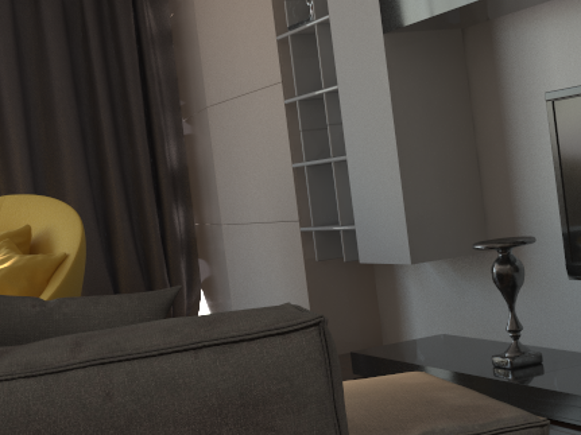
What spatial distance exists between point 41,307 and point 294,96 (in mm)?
3949

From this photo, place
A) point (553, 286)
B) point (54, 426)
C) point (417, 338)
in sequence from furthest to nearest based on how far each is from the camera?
point (417, 338)
point (553, 286)
point (54, 426)

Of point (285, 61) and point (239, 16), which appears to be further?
point (239, 16)

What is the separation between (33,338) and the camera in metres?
2.06

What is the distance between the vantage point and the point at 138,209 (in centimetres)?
793

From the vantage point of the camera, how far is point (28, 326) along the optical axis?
6.76 ft

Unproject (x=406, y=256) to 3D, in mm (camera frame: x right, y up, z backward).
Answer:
(484, -162, -4919)

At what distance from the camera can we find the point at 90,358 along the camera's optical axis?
1.80 metres

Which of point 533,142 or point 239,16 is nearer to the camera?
point 533,142

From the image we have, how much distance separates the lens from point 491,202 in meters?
4.97

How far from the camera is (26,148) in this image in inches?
294

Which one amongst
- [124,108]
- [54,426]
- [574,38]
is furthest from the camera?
[124,108]

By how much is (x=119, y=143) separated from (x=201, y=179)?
0.70 metres

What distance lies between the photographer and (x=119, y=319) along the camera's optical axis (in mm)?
2119

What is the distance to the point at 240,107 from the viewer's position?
6474 mm

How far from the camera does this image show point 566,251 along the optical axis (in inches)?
168

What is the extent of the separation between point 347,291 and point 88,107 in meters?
2.63

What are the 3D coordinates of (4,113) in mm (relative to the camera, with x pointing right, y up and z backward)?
(-1760, 644, -7440)

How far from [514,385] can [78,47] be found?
4587mm

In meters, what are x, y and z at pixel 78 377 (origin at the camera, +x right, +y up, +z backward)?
(-0.31, -0.24, -1.79)

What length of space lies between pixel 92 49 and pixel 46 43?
0.29 meters

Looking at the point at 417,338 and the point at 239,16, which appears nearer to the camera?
the point at 417,338

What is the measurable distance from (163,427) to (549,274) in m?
3.10
